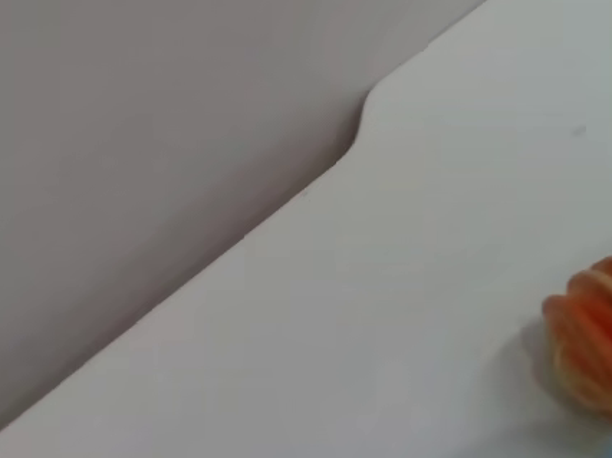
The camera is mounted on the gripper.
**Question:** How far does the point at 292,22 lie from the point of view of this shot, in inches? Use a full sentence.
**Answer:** The point at 292,22 appears at a camera distance of 14.9 inches.

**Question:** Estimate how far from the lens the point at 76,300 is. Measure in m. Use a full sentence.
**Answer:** The camera is separated from the point at 76,300 by 0.361 meters.

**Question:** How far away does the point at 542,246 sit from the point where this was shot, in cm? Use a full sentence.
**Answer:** Seen from the camera, the point at 542,246 lies at a depth of 37.3 centimeters.

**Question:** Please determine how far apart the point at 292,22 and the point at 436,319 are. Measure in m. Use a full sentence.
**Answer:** The distance from the point at 292,22 to the point at 436,319 is 0.142 meters.

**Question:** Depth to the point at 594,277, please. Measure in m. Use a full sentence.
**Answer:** The point at 594,277 lies at roughly 0.313 meters from the camera.

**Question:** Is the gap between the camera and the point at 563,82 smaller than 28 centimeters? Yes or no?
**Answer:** No

